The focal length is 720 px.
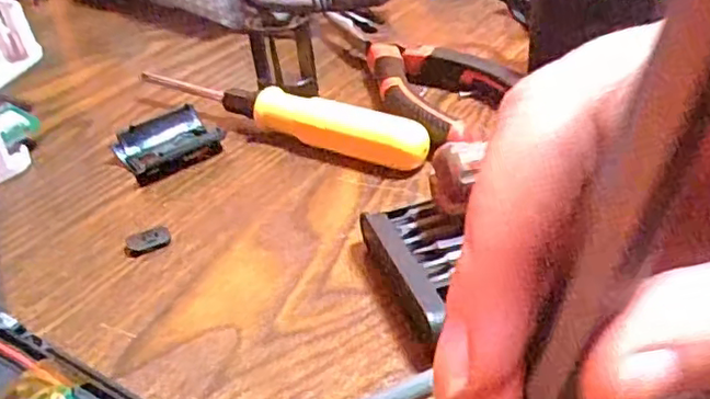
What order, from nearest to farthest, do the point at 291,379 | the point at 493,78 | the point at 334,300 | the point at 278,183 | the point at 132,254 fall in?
1. the point at 291,379
2. the point at 334,300
3. the point at 132,254
4. the point at 278,183
5. the point at 493,78

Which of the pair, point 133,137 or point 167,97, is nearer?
point 133,137

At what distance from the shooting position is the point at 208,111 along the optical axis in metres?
0.353

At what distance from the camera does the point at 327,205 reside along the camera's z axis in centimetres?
28.3

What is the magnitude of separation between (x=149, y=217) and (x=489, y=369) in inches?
8.43

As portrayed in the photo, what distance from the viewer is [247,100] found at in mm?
333

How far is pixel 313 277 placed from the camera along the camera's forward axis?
0.828 feet

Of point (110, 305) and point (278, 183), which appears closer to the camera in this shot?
point (110, 305)

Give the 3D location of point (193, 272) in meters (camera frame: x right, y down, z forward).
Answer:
(-0.058, 0.026, 0.257)

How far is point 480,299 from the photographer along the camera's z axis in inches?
3.88

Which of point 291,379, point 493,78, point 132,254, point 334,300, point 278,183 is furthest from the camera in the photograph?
point 493,78

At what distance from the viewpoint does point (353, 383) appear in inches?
8.32

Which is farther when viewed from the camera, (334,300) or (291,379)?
(334,300)

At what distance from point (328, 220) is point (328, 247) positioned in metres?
0.015

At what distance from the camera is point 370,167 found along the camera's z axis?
0.301 meters

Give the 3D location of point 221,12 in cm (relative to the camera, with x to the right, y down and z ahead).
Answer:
(-8.0, -11.2, 42.9)

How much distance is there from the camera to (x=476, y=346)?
0.317 ft

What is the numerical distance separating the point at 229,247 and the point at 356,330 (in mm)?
65

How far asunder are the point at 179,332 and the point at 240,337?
21mm

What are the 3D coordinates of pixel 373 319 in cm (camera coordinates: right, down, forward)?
(0.6, 3.9, 23.2)

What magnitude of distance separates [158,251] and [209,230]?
20mm

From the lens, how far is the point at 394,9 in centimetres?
44.1
